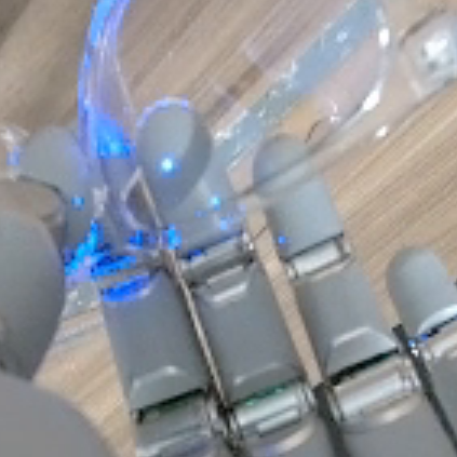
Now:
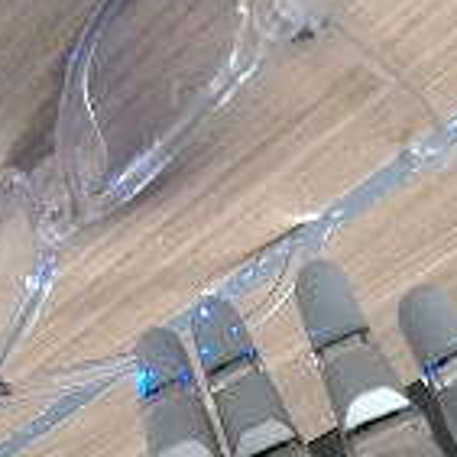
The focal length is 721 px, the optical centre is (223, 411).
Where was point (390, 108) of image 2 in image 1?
out of view
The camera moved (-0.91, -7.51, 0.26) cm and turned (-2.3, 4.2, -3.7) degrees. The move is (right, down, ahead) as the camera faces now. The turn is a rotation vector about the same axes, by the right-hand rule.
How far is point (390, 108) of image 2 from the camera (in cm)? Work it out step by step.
Match in image 1: out of view, so can't triangulate
Estimated depth ≈ 23.7 cm
